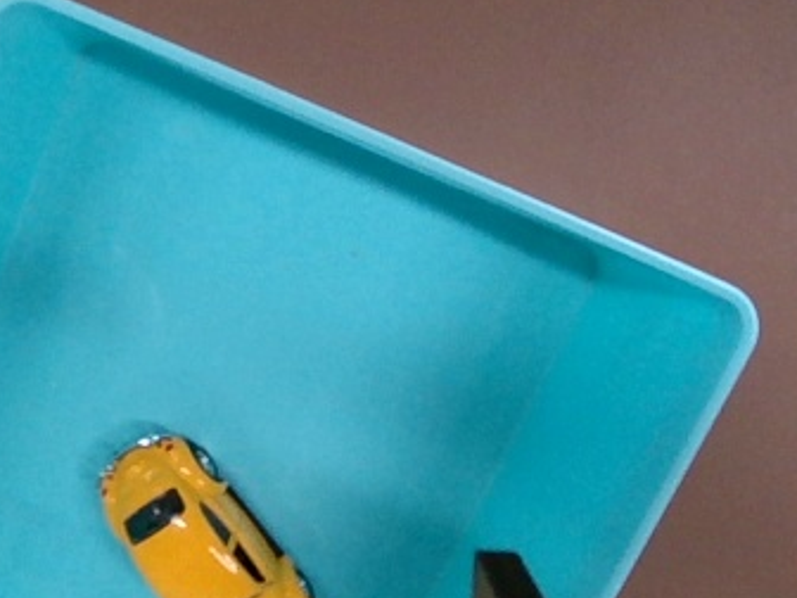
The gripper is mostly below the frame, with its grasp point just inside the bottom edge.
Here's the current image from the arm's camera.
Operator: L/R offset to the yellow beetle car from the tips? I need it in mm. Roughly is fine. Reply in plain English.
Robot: Roughly 15 mm to the left for the yellow beetle car.
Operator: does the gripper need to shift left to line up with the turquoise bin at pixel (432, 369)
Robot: No
